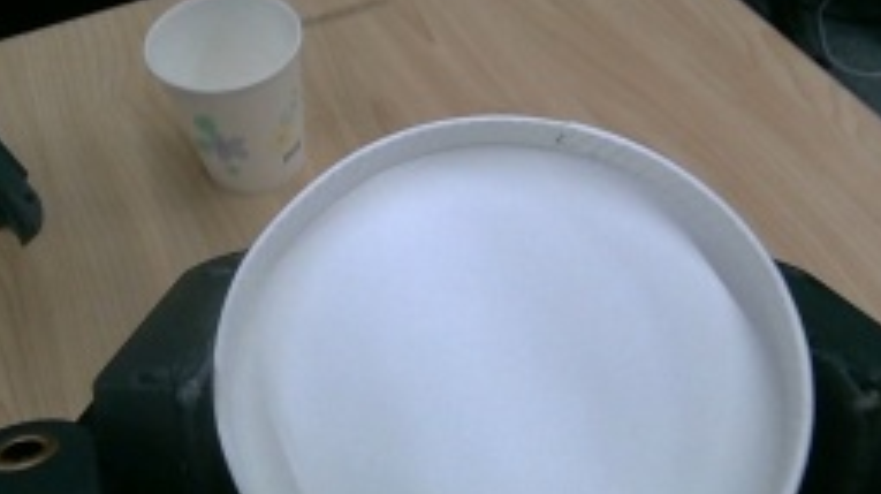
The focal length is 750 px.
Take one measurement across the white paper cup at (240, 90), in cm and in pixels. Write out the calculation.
Physical size ≈ 5.6 cm
Edge pixels: (175, 94), (300, 88)
Apparent size = sqrt((300 - 175)^2 + (94 - 88)^2) = 125 px
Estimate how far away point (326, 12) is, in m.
0.478
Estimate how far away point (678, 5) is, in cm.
47.6
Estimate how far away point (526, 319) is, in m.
0.081
